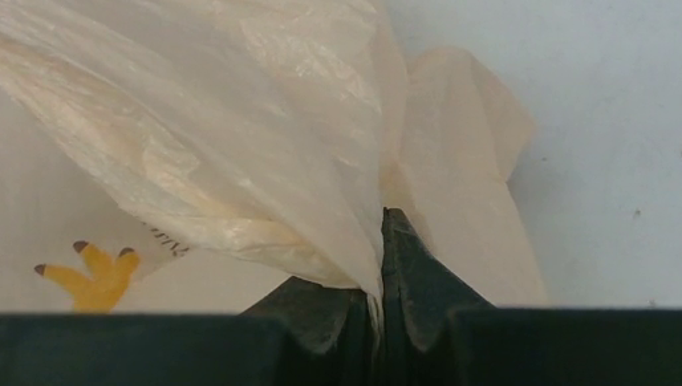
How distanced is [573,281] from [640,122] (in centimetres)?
11.2

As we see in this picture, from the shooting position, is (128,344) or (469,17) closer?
(128,344)

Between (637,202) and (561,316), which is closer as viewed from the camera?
(561,316)

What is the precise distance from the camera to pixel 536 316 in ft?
0.108

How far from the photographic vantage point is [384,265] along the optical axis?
0.101 m

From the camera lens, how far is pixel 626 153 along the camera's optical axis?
1.133ft

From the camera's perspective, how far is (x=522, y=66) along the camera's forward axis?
36.5cm

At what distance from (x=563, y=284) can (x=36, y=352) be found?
0.335 meters

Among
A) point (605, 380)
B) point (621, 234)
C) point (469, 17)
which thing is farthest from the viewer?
point (469, 17)

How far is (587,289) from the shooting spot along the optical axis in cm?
32.9

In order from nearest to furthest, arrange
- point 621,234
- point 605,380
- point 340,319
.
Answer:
point 605,380
point 340,319
point 621,234

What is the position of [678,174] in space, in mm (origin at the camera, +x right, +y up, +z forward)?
(209, 11, 339)

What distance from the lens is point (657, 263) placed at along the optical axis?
328 millimetres

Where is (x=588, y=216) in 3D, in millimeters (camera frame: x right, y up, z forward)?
(150, -15, 339)

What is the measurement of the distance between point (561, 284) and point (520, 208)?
50mm

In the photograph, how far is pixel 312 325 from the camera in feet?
0.248

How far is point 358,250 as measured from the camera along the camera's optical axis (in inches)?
4.26

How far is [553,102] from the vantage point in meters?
0.357

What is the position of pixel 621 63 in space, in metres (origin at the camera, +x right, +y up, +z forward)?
(0.185, 0.085, 0.360)

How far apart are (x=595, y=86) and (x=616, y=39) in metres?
0.040

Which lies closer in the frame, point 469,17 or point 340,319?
point 340,319

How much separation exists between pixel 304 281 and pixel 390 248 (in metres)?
0.022
